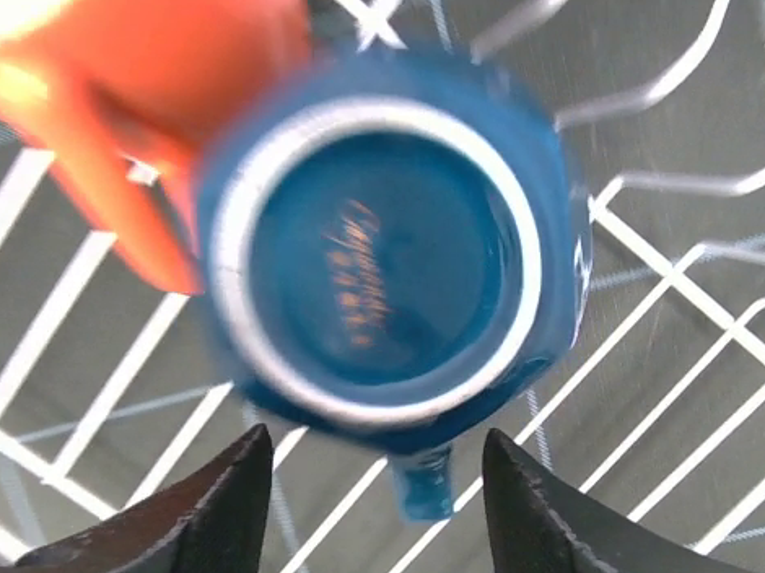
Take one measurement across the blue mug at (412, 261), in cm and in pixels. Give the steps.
True span ≈ 5.9 cm
Edges: (236, 130), (551, 365)
Apparent span = √((551 − 236)² + (365 − 130)²) = 393 px
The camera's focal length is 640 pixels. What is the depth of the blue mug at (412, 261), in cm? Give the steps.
Distance = focal length × true span ÷ apparent span = 640 × 5.9 ÷ 393 = 9.6 cm
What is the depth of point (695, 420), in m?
0.233
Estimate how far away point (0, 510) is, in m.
0.258
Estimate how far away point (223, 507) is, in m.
0.107
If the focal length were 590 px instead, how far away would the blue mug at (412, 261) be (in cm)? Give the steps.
Distance = focal length × true span ÷ apparent span = 590 × 5.9 ÷ 393 = 8.9 cm
